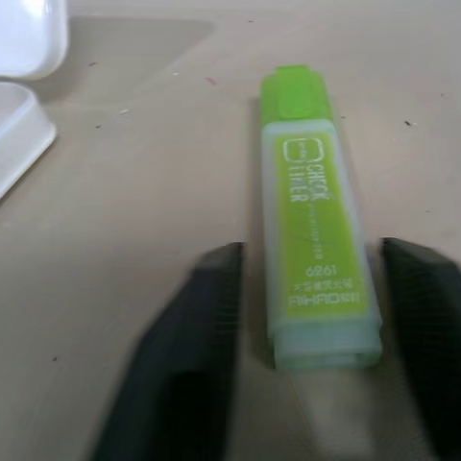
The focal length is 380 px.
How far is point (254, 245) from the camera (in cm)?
11.6
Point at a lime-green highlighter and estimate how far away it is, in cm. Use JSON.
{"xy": [324, 319], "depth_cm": 8.2}
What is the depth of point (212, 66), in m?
0.193
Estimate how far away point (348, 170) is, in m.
0.136
